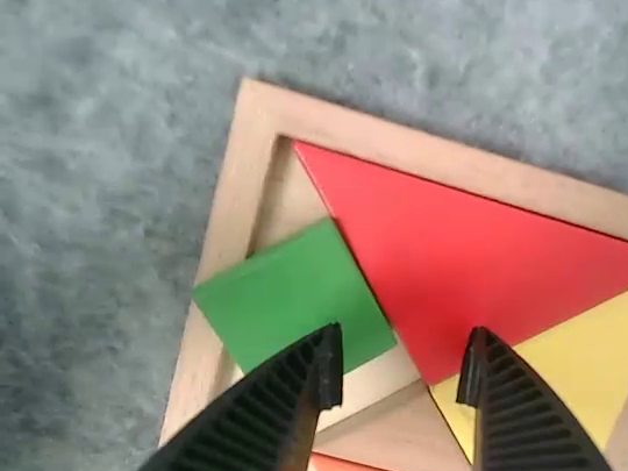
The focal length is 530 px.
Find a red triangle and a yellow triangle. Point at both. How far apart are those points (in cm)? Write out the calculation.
Red triangle: pixel (454, 261), depth: about 12.5 cm
Yellow triangle: pixel (590, 356), depth: about 13.0 cm
Difference across the image: about 4.1 cm
Depth difference = 13.0 - 12.5 = 0.5 cm
Straight-line distance = sqrt(difference across the image^2 + depth difference^2) = sqrt(4.1^2 + 0.5^2) = 4.1 cm
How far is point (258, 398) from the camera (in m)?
0.098
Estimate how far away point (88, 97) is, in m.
0.123
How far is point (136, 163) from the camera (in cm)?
12.6
